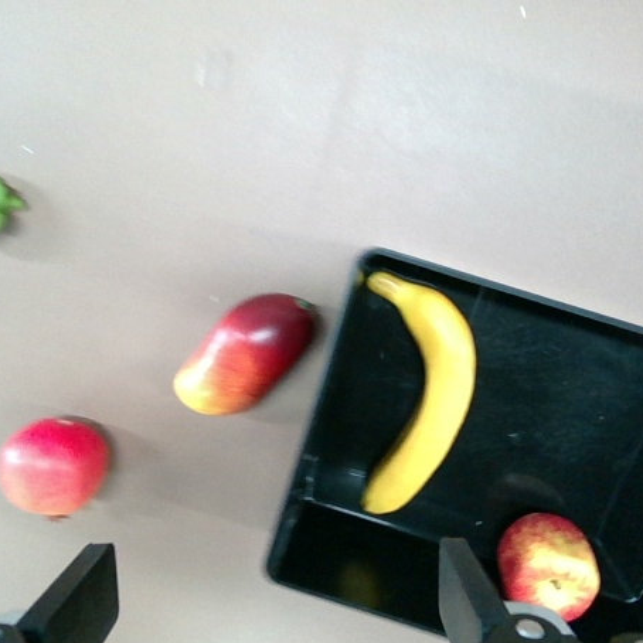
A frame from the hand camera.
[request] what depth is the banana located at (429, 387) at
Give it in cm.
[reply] Around 39.5 cm.
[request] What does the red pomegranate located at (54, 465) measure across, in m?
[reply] Around 0.082 m across.
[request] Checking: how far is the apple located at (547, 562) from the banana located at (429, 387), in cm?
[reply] About 15.1 cm, straight-line.
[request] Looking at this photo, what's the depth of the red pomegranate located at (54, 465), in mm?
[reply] The depth is 426 mm.
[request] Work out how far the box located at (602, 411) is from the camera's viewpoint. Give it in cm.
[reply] 42.0 cm from the camera.
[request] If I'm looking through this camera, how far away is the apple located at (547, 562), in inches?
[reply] I'd say 15.4 in.
